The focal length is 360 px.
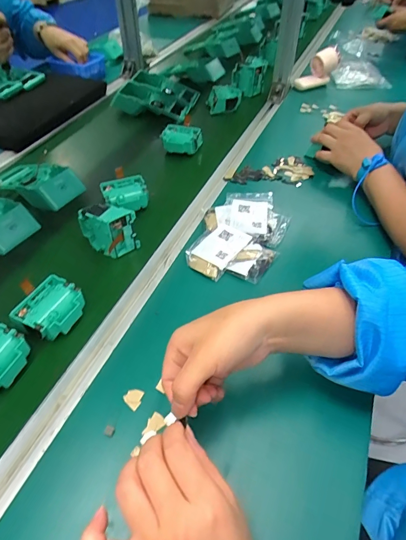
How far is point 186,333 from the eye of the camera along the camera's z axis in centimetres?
32.5

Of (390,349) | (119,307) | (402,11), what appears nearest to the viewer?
(390,349)

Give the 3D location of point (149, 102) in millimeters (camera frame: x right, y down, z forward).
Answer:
(-132, -414, 874)

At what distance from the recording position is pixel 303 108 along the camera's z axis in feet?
2.88

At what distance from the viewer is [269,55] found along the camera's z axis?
3.319ft

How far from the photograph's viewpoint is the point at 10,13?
1.03 metres

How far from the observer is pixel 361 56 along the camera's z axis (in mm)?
970

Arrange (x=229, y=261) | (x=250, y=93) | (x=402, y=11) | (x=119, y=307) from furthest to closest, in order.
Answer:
(x=402, y=11) > (x=250, y=93) > (x=229, y=261) > (x=119, y=307)

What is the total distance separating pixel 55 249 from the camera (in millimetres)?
585

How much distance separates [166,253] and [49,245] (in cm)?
20.2

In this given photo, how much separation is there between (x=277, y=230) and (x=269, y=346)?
0.30 meters

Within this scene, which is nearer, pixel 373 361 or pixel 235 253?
pixel 373 361

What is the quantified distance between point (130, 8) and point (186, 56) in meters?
0.27

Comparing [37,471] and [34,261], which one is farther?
[34,261]

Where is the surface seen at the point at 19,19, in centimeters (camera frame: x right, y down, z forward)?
(-53.5, -73.1, 103.6)

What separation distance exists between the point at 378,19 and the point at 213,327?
53.09 inches

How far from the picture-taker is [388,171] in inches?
23.22

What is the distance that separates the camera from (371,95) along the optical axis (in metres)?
1.01

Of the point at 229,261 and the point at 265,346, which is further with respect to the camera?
the point at 229,261

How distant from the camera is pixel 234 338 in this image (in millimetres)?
301

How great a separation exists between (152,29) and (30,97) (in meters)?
0.77

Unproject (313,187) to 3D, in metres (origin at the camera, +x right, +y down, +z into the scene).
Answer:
(0.214, -0.161, 0.687)

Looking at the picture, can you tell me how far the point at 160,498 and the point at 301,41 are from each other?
4.360 feet
